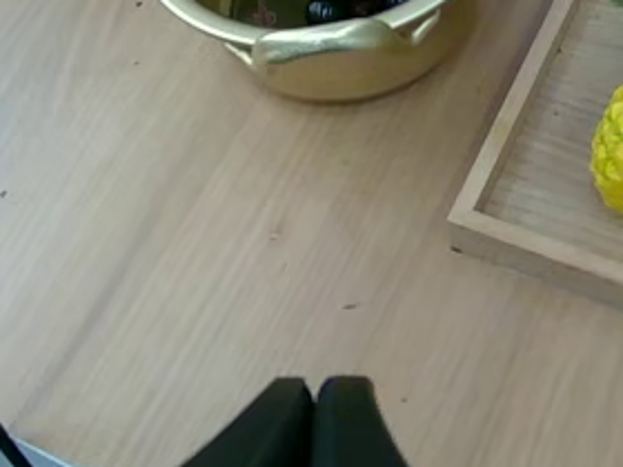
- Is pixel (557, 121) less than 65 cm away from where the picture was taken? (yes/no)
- yes
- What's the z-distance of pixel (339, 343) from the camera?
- Its depth is about 35.4 cm.
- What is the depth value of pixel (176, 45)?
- 44.5 cm.
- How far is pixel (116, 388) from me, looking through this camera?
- Roughly 36.8 cm.
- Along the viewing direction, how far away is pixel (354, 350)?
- Estimated at 35.1 cm.
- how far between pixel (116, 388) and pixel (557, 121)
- Around 21.7 cm.
